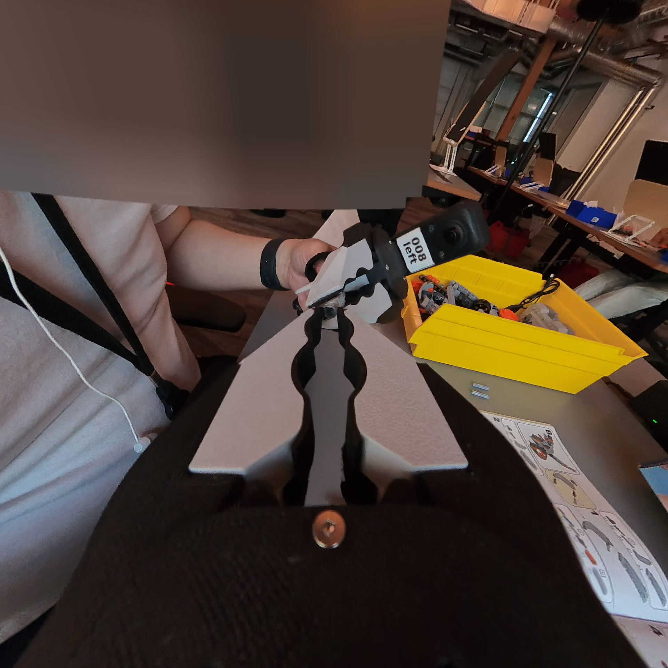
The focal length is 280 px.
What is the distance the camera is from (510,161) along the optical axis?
4.56 metres

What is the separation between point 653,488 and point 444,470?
39.7cm

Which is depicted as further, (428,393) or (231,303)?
(231,303)

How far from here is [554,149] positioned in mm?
2621

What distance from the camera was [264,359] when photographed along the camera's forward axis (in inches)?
3.85

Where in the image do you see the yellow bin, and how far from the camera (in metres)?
[506,347], 0.375 metres

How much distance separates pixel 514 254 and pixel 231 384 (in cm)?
420.3

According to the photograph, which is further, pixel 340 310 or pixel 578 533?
pixel 578 533

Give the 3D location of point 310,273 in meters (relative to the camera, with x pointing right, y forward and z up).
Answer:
(-0.021, 0.249, 0.054)

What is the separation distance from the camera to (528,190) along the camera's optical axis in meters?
2.92

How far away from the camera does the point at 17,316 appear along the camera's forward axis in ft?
0.55

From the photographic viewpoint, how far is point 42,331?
0.18 metres

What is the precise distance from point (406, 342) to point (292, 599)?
408mm

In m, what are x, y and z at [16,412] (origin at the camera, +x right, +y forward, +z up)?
(-0.191, 0.168, -0.047)

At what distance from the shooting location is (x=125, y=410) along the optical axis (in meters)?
0.23

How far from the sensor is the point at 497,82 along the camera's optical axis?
146.2 centimetres

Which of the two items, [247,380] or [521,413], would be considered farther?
[521,413]

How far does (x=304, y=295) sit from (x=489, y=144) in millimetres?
6150
